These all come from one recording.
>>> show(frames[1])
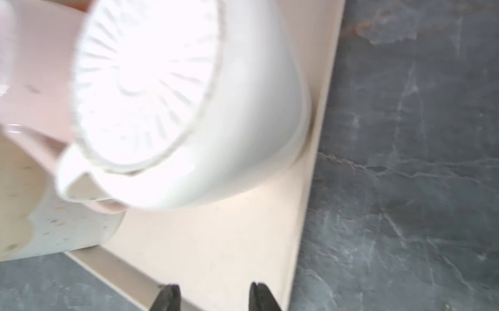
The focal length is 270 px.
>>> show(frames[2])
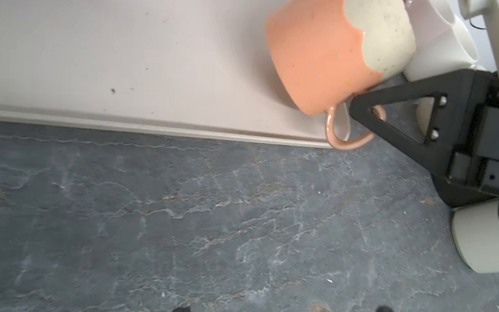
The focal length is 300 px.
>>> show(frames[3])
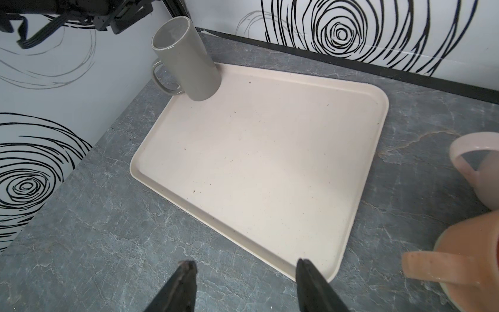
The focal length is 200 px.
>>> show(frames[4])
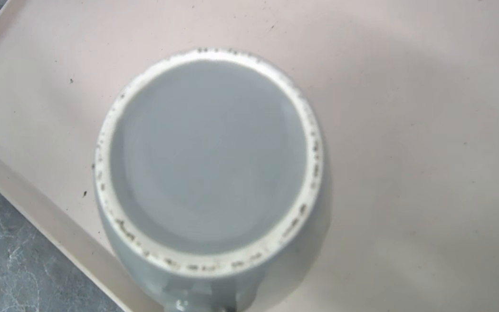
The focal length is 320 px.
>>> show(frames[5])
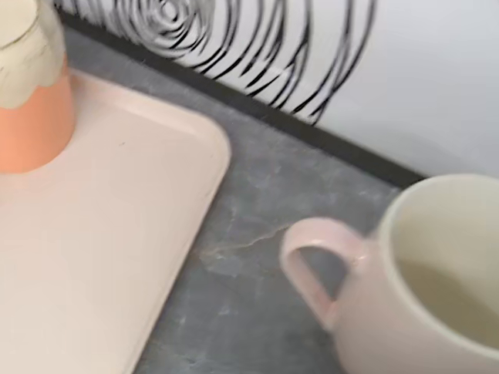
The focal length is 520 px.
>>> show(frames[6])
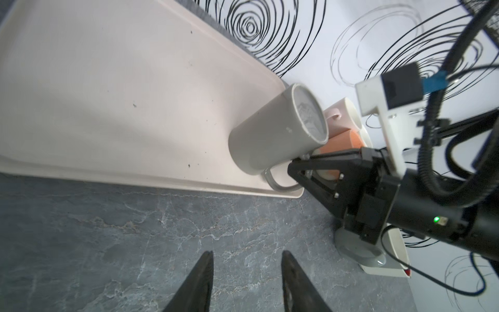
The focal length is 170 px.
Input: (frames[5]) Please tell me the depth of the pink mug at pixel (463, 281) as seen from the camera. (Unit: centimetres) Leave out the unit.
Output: 29.9
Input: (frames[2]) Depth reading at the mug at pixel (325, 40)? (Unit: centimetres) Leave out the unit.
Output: 20.0
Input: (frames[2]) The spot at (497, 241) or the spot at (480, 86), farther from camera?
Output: spot at (497, 241)
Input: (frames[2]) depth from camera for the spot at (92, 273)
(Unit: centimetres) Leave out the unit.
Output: 17.0
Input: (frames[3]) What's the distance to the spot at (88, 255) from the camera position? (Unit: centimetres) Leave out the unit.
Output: 33.7
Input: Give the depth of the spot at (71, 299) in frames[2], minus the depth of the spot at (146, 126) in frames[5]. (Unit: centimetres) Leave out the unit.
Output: -22.7
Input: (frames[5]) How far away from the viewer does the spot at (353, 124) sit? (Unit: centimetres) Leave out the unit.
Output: 44.4
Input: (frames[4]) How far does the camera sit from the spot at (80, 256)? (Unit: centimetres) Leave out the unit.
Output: 16.9
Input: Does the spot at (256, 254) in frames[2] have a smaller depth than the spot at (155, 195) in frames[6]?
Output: no
